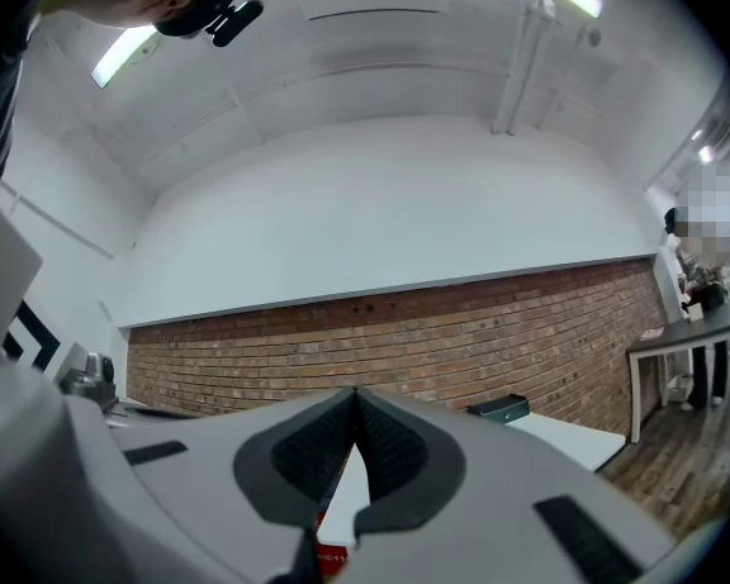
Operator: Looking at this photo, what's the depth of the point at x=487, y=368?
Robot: About 84.3 centimetres from the camera.
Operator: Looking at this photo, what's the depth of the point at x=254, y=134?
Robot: About 145.3 centimetres from the camera.
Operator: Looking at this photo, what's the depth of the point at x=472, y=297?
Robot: About 97.5 centimetres from the camera.
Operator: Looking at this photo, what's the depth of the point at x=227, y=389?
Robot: About 91.0 centimetres from the camera.
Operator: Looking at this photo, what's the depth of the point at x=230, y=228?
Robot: About 113.8 centimetres from the camera.
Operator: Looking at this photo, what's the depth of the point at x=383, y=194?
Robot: About 109.6 centimetres from the camera.
